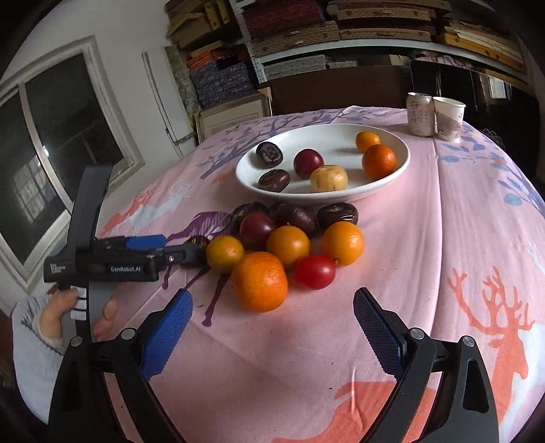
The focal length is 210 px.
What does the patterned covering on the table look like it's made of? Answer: Printed fabric
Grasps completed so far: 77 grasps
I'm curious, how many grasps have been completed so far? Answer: 77 grasps
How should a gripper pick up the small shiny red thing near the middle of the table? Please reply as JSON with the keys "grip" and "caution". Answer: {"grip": "close gently around its sides", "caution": "it is round and smooth, so it may roll or slip, and squeezing hard could bruise it"}
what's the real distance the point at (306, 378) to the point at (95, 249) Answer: ~188 mm
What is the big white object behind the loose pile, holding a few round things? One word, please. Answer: Bowl
